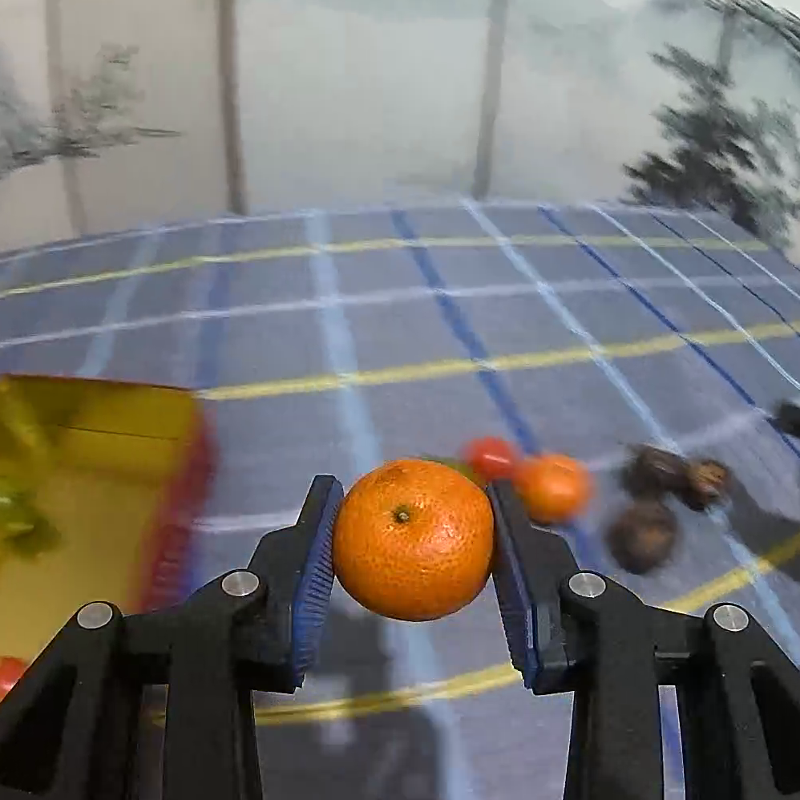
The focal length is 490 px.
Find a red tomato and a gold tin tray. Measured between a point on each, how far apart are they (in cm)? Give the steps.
Red tomato: at (490, 457), depth ~ 27.2 cm
Gold tin tray: at (68, 490), depth ~ 25.3 cm
Gap in the image plane ~ 26.6 cm
Depth gap = 27.2 - 25.3 = 1.9 cm
Straight-line distance = sqrt(gap in the image plane**2 + depth gap**2) = sqrt(26.6**2 + 1.9**2) = 26.7 cm
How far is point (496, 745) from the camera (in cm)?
16.6
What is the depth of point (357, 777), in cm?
15.2
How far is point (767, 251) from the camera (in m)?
0.664
